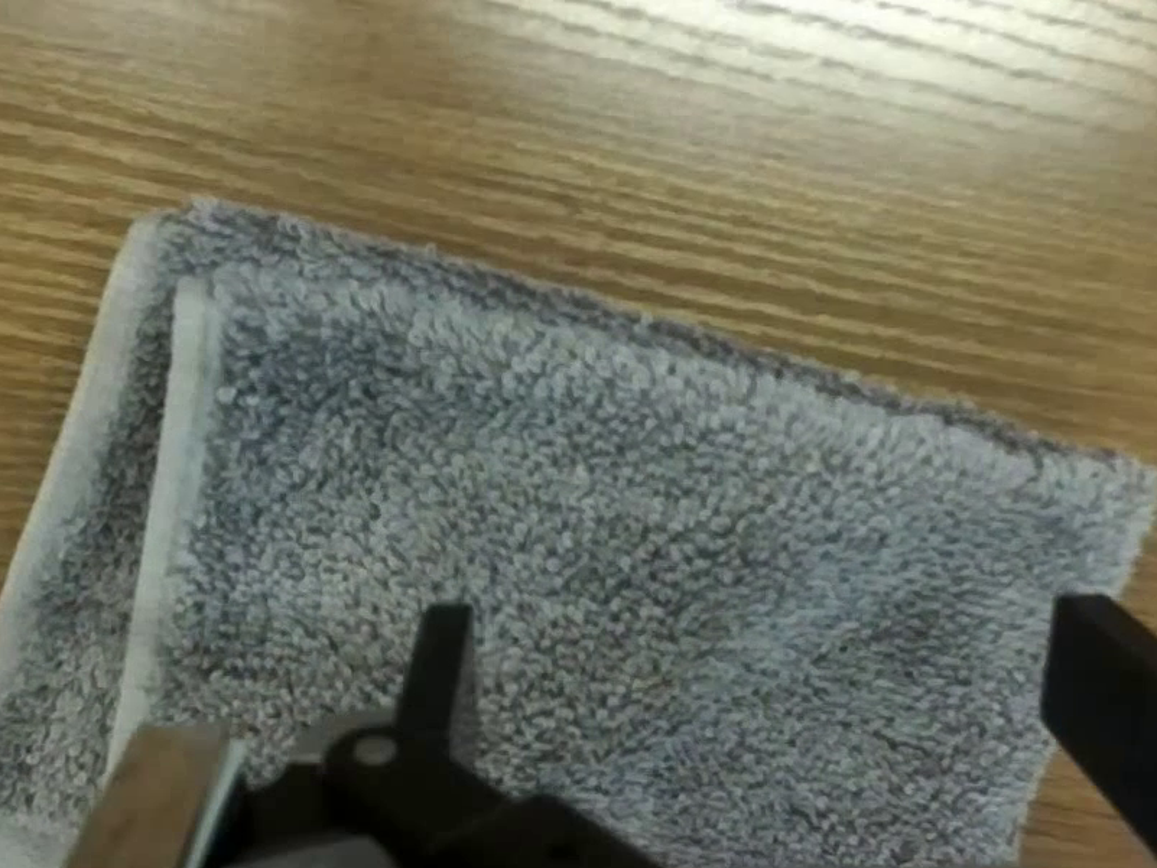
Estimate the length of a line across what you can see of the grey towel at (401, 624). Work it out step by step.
Actual span ≈ 22.0 cm
Opposite edges: (31, 515), (1024, 808)
Apparent span = sqrt((1024 - 31)^2 + (808 - 515)^2) = 1035 px
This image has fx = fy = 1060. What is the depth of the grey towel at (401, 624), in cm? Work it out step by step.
Depth = focal length * actual span / apparent span = 1060 * 22.0 / 1035 = 22.5 cm
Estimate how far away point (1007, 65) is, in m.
0.204
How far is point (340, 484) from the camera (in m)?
0.207
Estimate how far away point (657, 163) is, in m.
0.202
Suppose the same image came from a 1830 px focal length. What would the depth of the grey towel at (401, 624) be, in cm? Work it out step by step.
Depth = focal length * actual span / apparent span = 1830 * 22.0 / 1035 = 38.9 cm
